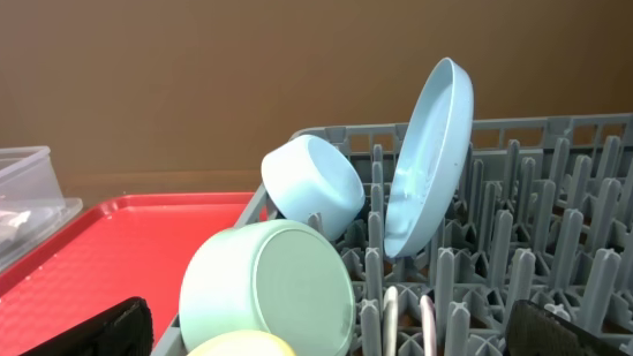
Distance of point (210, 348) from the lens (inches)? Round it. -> Somewhere near 7 in.
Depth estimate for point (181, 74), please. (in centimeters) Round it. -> That's 62 cm.
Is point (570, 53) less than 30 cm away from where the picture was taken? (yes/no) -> no
